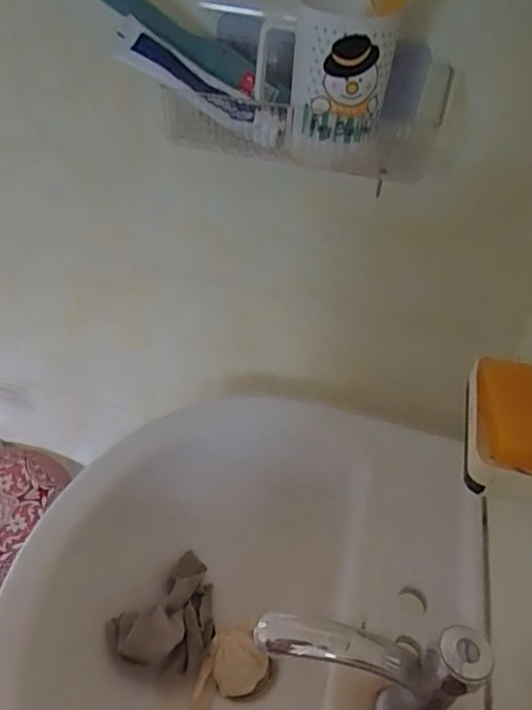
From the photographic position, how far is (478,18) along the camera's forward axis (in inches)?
18.96

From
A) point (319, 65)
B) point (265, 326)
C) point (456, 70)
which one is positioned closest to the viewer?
point (319, 65)

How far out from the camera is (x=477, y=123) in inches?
21.90

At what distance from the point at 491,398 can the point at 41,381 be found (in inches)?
29.61

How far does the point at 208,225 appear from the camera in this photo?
2.106ft

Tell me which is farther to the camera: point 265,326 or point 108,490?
point 265,326

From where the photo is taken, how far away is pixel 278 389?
0.768 metres

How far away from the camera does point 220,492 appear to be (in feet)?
2.223

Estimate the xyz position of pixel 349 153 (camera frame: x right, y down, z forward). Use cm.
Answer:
(7.0, -17.0, 48.3)

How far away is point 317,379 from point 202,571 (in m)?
0.287

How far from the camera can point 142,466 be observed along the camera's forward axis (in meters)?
0.626

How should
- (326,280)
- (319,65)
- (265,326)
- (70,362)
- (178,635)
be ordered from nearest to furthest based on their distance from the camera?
1. (319,65)
2. (178,635)
3. (326,280)
4. (265,326)
5. (70,362)

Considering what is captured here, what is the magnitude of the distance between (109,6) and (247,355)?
423 millimetres

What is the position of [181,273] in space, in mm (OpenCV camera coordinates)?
(-110, -105, 722)

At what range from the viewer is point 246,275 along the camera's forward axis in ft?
2.271

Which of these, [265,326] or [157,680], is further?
[265,326]

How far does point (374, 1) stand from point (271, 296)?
0.331 metres

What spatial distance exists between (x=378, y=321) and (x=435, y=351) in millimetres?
81

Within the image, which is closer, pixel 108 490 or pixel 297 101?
pixel 297 101

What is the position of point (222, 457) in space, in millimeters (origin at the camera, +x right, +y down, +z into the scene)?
(-54, 127, 670)

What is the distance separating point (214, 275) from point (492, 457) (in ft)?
1.344

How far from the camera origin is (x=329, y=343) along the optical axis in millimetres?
718

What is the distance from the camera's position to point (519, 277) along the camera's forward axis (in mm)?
653
